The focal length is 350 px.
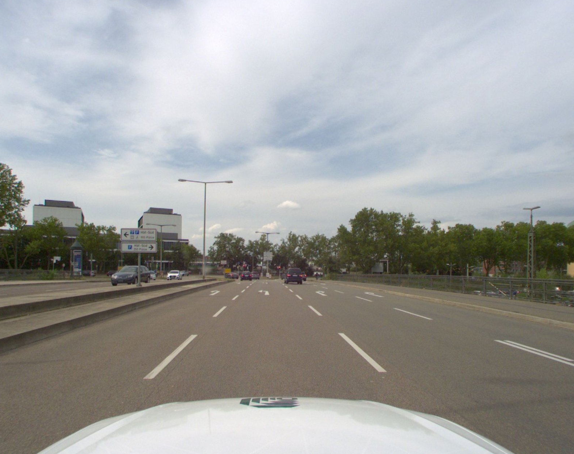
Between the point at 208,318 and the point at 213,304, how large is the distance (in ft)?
13.0

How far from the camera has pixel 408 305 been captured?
48.8ft

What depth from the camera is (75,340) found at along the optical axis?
6893 millimetres

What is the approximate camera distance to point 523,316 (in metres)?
11.6

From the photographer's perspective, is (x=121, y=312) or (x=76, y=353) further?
(x=121, y=312)

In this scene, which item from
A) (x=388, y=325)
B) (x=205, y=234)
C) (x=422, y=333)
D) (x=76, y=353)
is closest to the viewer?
(x=76, y=353)

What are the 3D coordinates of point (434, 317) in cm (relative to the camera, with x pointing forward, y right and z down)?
(1151, 472, 290)

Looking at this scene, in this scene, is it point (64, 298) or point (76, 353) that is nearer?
point (76, 353)

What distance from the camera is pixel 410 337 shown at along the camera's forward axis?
7.87 metres

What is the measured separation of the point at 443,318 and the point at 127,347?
9321 mm

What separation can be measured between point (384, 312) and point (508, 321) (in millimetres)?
3623

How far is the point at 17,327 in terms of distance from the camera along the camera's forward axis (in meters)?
6.95

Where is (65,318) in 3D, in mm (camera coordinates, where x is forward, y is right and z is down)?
(8348, -5608, 2258)

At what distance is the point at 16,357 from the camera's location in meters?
5.55

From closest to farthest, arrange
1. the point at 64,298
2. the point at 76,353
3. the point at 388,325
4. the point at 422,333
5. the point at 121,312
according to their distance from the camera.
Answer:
the point at 76,353, the point at 422,333, the point at 388,325, the point at 64,298, the point at 121,312

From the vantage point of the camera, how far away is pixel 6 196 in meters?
61.2

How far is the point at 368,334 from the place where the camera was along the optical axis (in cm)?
799

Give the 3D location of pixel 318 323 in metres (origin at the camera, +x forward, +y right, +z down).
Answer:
(9.23, 0.81, 2.55)

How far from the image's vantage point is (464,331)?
884 cm

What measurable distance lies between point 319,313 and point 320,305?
2.57 m

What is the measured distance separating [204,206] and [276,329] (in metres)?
29.8

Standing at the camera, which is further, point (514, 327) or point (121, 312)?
point (121, 312)

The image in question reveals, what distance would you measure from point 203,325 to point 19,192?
71297mm
